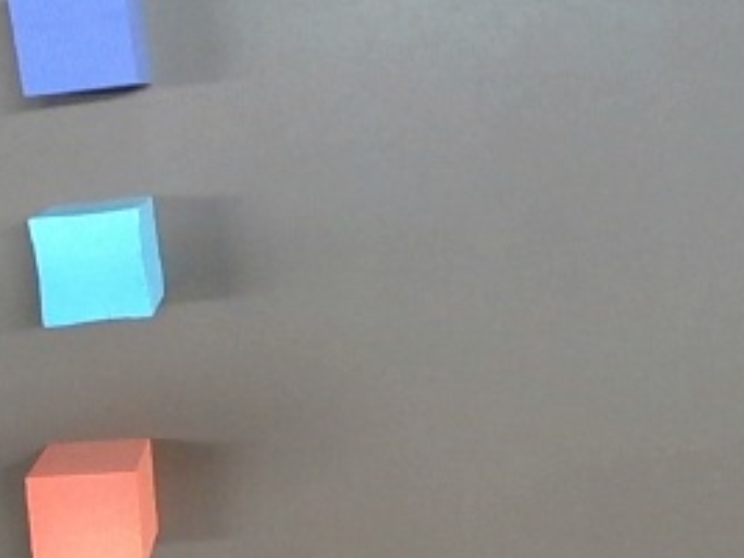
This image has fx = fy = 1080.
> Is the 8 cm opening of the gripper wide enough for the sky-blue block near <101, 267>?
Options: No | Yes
Yes
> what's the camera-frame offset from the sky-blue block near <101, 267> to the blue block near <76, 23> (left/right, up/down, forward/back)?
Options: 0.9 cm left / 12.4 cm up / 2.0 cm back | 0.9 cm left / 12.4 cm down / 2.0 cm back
0.9 cm left / 12.4 cm up / 2.0 cm back
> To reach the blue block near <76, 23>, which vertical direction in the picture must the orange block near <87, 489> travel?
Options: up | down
up
